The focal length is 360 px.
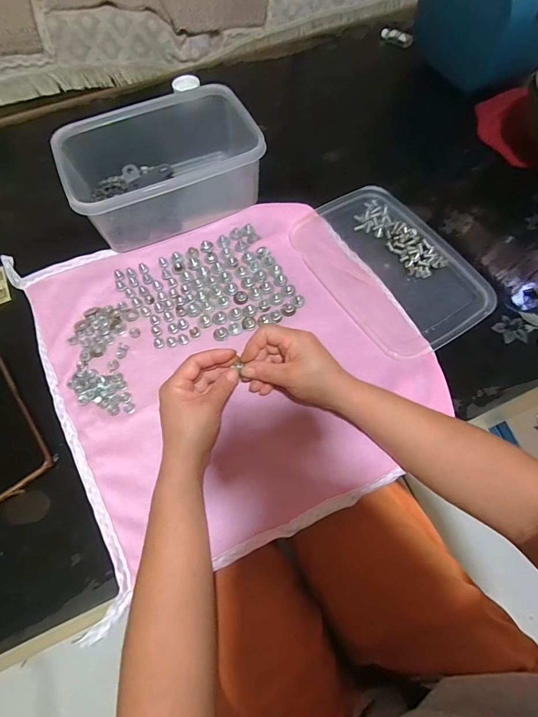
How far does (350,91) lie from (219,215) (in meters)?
0.453

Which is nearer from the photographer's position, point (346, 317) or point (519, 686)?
point (519, 686)

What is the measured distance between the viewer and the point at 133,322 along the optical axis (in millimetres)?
444

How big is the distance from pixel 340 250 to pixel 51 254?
38.7 centimetres

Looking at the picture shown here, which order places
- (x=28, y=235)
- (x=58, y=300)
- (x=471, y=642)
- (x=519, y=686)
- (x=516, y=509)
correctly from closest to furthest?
(x=519, y=686) < (x=516, y=509) < (x=471, y=642) < (x=58, y=300) < (x=28, y=235)

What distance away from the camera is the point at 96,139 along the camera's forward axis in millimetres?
553

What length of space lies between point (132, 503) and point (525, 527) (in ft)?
1.167

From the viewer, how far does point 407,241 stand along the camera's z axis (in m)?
0.473

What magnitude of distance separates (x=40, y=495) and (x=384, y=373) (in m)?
0.383

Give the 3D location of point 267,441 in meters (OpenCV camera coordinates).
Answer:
(-0.001, 0.084, 0.366)

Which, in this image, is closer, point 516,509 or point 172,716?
point 172,716

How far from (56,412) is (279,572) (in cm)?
29.9

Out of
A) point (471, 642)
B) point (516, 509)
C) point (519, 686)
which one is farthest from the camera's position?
point (471, 642)

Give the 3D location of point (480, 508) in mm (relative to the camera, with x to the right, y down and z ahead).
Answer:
(189, 134, 325)

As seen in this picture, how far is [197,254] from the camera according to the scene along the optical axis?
0.480 metres

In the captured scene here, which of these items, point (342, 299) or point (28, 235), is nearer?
point (342, 299)

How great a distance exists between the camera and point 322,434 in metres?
0.378

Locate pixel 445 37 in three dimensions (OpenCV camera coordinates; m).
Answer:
(0.276, -0.501, 0.570)

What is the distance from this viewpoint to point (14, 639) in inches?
12.43

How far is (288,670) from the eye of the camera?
35.1 centimetres

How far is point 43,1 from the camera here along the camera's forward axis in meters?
0.842

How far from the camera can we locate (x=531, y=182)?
20.59 inches

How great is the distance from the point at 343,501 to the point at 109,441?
0.814 ft
